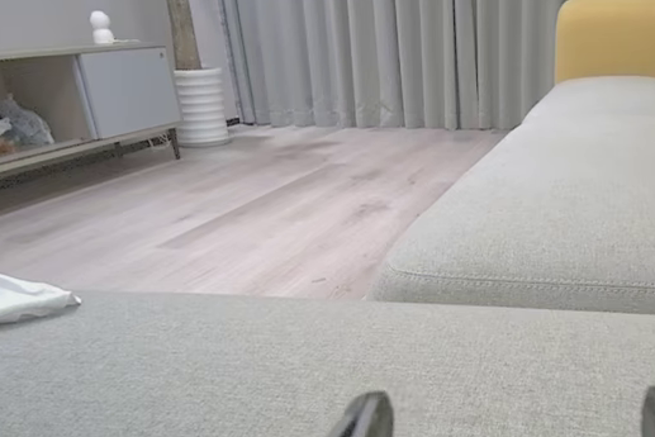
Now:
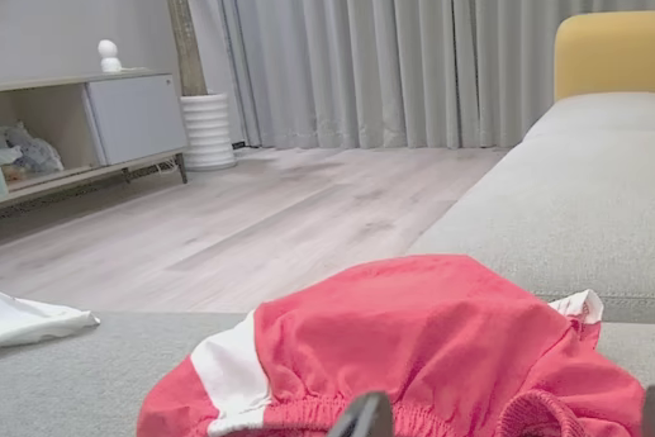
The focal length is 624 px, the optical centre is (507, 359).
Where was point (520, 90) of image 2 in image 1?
[520, 72]
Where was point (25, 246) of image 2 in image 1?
[14, 220]
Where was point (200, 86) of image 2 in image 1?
[194, 60]
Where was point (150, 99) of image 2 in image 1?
[142, 72]
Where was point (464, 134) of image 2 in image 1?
[462, 116]
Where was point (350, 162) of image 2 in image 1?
[346, 141]
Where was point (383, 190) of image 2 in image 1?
[379, 171]
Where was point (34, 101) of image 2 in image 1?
[24, 72]
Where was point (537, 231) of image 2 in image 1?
[536, 216]
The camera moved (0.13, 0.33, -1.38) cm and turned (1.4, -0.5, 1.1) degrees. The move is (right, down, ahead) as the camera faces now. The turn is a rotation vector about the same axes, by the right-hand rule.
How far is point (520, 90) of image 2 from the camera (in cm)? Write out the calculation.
Same point in image 1: (520, 72)
Lens distortion: small
Corrected for the turn = (520, 72) rotated by (-1.4, 0.5, -1.1) degrees = (520, 90)
Parallax in x = 520 - 520 = 0 px, too small to triangulate
Depth by eye ≈ 352.3 cm
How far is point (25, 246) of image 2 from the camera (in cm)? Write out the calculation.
Same point in image 1: (14, 220)
Lens distortion: too large to triangulate
Depth by eye ≈ 206.7 cm
